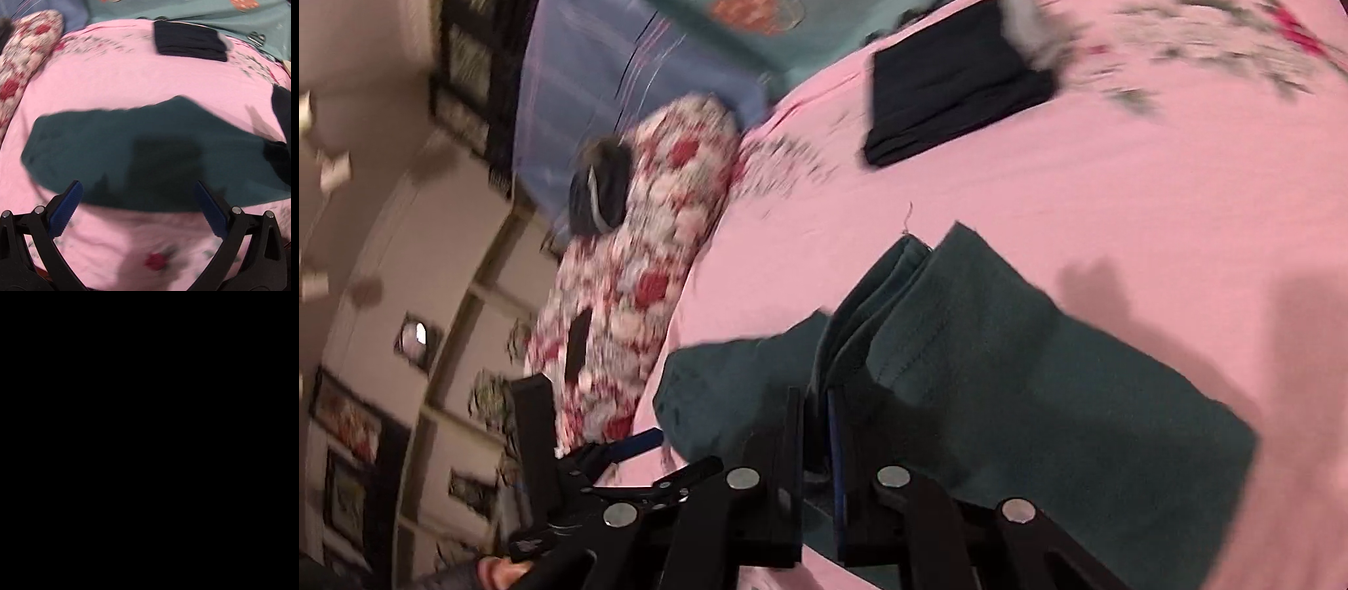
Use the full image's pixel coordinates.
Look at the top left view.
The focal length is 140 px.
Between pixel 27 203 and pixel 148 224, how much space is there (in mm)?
212

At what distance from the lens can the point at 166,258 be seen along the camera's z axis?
136 millimetres

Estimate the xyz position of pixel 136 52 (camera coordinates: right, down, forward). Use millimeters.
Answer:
(-22, -260, 322)

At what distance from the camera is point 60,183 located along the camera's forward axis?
16.5cm

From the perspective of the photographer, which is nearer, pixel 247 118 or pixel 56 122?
pixel 56 122

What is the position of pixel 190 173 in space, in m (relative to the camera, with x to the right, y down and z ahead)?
(0.064, 0.040, 0.185)

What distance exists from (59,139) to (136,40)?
383mm

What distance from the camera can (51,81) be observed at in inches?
10.95

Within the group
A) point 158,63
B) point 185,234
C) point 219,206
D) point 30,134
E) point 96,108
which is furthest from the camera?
point 158,63

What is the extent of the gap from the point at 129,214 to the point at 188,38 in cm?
44.8

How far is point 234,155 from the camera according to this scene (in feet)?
0.633

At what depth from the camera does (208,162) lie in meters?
0.191

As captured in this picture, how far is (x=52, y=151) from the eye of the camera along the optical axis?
0.176 meters

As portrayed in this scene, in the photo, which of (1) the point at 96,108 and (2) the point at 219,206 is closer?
(2) the point at 219,206

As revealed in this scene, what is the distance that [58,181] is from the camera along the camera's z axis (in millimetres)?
166

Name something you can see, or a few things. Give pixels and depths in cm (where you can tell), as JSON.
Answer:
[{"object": "red floral pillow", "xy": [3, 85]}, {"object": "folded dark garment", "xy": [191, 42], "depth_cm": 29.4}, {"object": "pink bedsheet", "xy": [115, 85], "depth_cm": 26.7}, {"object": "teal blanket", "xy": [204, 11]}]

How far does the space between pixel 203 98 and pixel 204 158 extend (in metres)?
0.137

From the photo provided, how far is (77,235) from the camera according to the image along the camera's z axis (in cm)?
14.6
